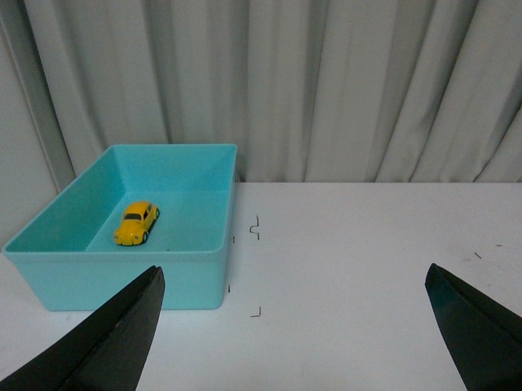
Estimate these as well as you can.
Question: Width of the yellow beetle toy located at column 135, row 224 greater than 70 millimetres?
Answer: Nope

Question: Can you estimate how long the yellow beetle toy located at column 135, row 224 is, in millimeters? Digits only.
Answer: 80

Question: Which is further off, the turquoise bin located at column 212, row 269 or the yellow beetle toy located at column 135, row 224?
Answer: yellow beetle toy

